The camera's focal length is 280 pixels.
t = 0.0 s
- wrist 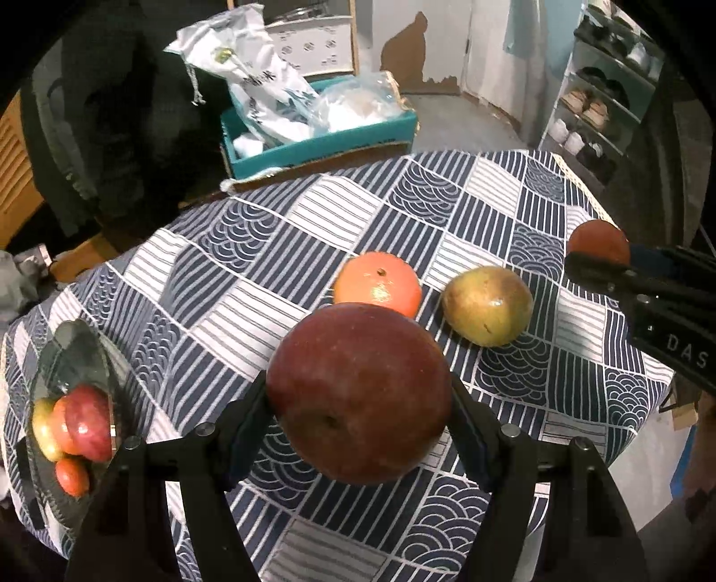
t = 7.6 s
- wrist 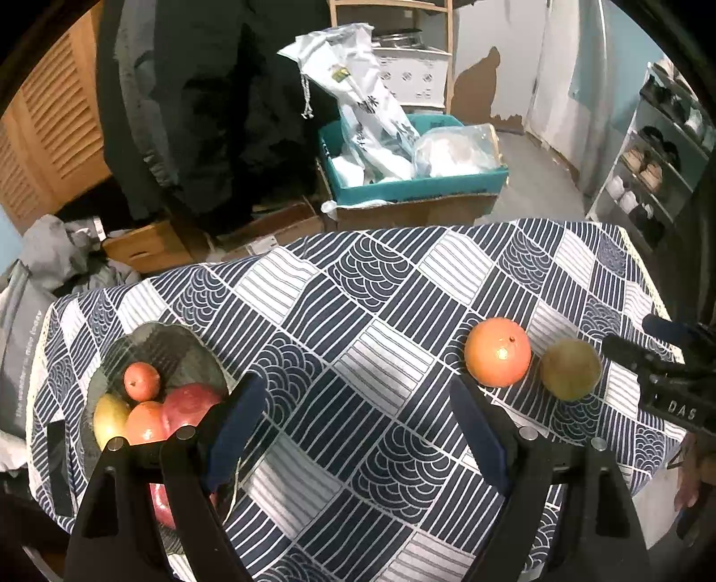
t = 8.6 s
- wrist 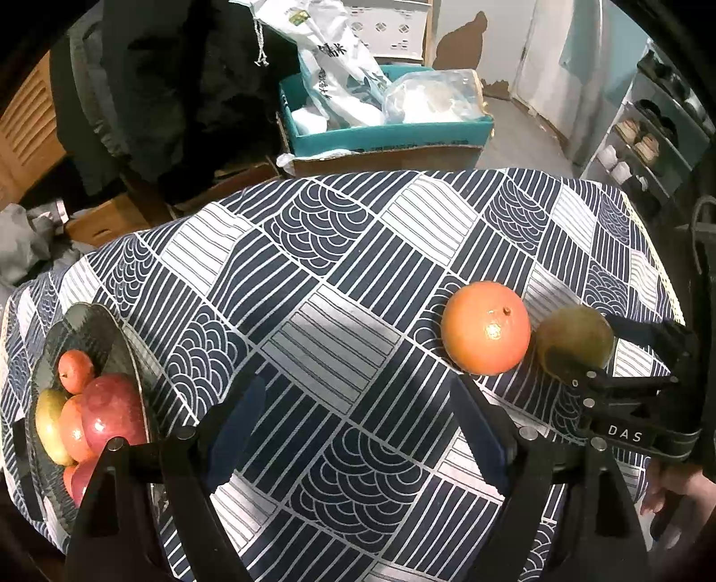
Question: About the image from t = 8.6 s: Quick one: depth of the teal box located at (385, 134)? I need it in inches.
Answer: 13.8 in.

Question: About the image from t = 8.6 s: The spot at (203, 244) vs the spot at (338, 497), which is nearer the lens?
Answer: The spot at (338, 497).

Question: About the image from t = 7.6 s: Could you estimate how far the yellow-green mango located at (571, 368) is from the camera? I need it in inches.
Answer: 7.5 in.

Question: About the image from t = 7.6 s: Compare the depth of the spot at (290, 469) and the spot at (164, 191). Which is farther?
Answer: The spot at (164, 191).

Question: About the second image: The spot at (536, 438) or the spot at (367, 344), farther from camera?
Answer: The spot at (367, 344).

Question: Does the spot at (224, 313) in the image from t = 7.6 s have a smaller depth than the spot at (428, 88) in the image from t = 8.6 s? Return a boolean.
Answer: True

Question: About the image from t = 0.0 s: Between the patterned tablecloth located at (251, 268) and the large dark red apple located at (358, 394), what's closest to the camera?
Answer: The large dark red apple.

